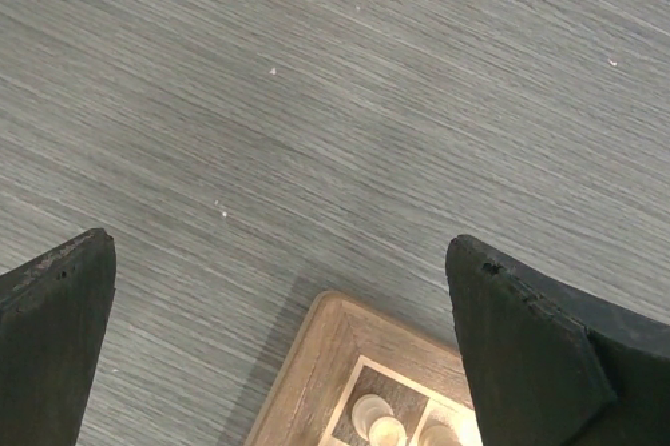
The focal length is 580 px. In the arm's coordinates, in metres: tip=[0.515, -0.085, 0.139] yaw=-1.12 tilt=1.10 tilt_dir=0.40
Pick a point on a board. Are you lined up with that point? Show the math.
Board: at (357, 357)
Going straight down, the gripper lands at: (255, 272)
Gap right in the picture ≈ 0.041 m
Gap up in the picture ≈ -0.034 m
Picture right, in the arm's axes = (cos(yaw), sin(yaw)) = (cos(-1.12), sin(-1.12)) = (0.436, -0.900)
Picture up, in the arm's axes = (-sin(yaw), cos(yaw)) = (0.900, 0.436)
Move = gap right · picture right + gap up · picture up = 0.041 · (0.436, -0.900) + (-0.034) · (0.900, 0.436) = (-0.013, -0.052) m
New position = tip + move = (0.515, -0.085) + (-0.013, -0.052) = (0.502, -0.137) m
Distance to move = √((-0.013)² + (-0.052)²) = 0.054 m
Lined up (within 0.02 m)? 0.054 ≥ 0.02, so no
